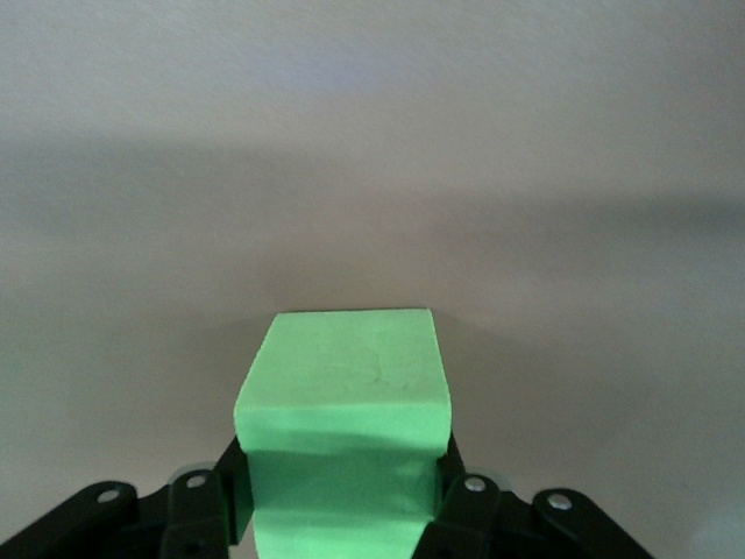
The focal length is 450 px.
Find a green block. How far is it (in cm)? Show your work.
Position in the image: (342, 407)
Edge pixels: (236, 434), (448, 434)
Span in the image = 448 − 236 = 212 px
Physical span ≈ 5.7 cm
Distance = focal length × physical span ÷ span in the image = 450 × 5.7 ÷ 212 = 12.1 cm
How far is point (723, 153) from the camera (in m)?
0.146
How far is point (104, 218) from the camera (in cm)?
16.4
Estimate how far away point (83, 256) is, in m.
0.171
